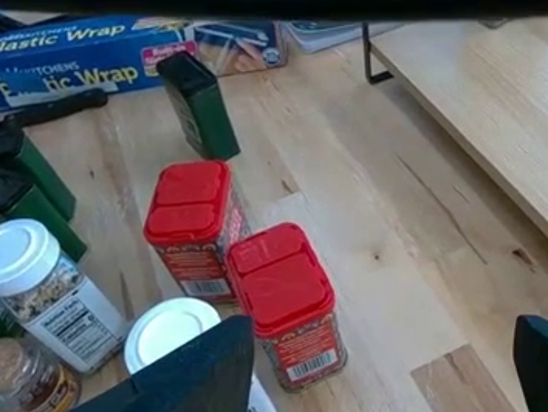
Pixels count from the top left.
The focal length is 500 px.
Question: Suppose a caption reads 'the lid located at 11,257 appears on the right side of the red-lidded jar located at 284,287'. Is the caption in error?
[A] yes [B] no
Answer: A

Question: Which way would a fan aimed from the lid located at 11,257 at the red-lidded jar located at 284,287 push the air, right or left as seen by the camera?
[A] right [B] left
Answer: A

